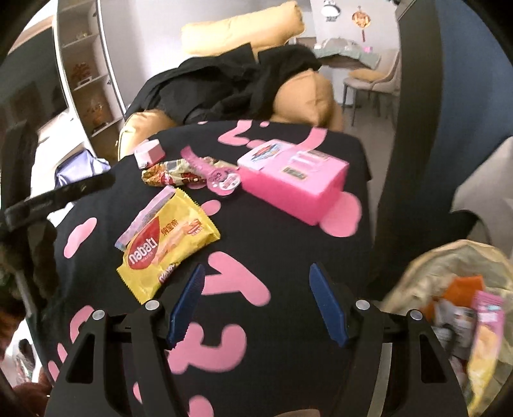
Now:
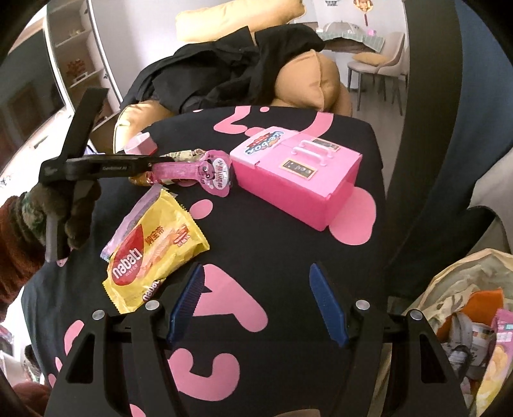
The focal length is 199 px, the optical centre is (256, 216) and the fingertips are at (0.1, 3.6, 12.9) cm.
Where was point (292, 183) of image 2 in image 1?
[290, 185]
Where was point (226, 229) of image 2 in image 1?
[232, 223]
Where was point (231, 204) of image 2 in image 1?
[237, 203]
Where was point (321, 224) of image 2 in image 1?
[313, 220]
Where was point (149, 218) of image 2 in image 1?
[166, 212]
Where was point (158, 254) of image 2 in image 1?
[173, 242]
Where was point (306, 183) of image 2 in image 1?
[301, 185]
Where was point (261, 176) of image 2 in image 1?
[263, 180]
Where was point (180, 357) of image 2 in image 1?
[191, 331]
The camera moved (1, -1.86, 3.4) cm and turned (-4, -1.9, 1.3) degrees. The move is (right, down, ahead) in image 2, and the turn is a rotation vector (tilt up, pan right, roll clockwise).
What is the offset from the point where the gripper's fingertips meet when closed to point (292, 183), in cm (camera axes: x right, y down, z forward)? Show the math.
Match in image 1: (290, 185)
Lens distortion: small
With the camera's turn undone = (290, 185) rotated by (4, 1.9, -1.3) degrees = (296, 169)
Parallax in y = 169 - 183 = -14 px
Pixels from centre = 169 - 216 = -47 px
Depth = (focal length * move down - pixels from centre * move ahead) / parallax = (199 * (-1.86) - (-47) * 3.4) / (-14) = (-370.14 - (-159.8)) / (-14) = -210.34 / (-14) = 15.0 cm
Right of the camera = (x - centre x) * depth / focal length = (292 - 256) * 15.0 / 199 = 2.7 cm
Down from the camera = (y - centre y) * depth / focal length = (183 - 216) * 15.0 / 199 = -2.5 cm
Offset = (right, down, depth) - fingertips = (2.7, -2.5, 15.0) - (0.1, 3.6, 12.9) = (2.6, -6.1, 2.1) cm
Between the fingers? no
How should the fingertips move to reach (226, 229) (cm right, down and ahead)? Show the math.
Match in image 1: (232, 223)
Lens distortion: small
With the camera's turn undone = (232, 223) rotated by (4, 1.9, -1.3) degrees = (239, 210)
Parallax in y = 210 - 229 = -19 px
Pixels from centre = 210 - 216 = -6 px
Depth = (focal length * move down - pixels from centre * move ahead) / parallax = (199 * (-1.86) - (-6) * 3.4) / (-19) = (-370.14 - (-20.4)) / (-19) = -349.74 / (-19) = 18.4 cm
Right of the camera = (x - centre x) * depth / focal length = (226 - 256) * 18.4 / 199 = -2.8 cm
Down from the camera = (y - centre y) * depth / focal length = (229 - 216) * 18.4 / 199 = 1.2 cm
Offset = (right, down, depth) - fingertips = (-2.8, 1.2, 18.4) - (0.1, 3.6, 12.9) = (-2.9, -2.4, 5.5) cm
Between the fingers? no
